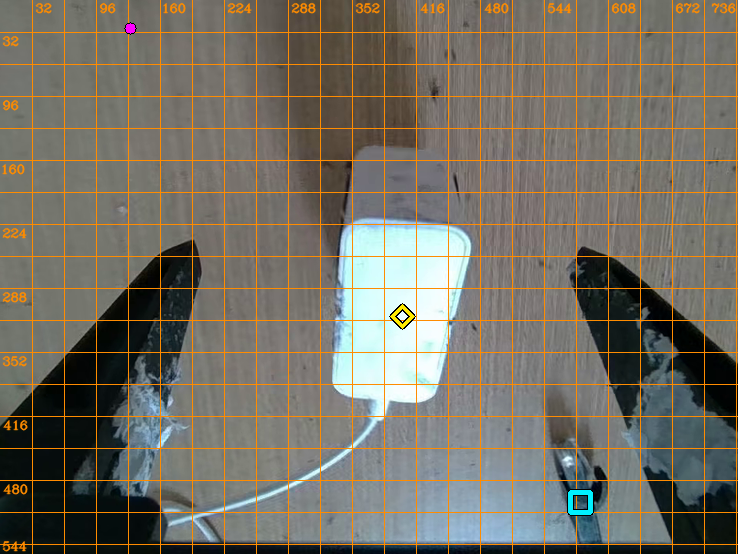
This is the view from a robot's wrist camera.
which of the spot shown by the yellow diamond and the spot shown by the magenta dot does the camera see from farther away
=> the spot shown by the magenta dot
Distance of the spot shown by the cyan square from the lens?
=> approx. 185 mm
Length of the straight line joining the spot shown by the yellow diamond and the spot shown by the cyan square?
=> approx. 126 mm
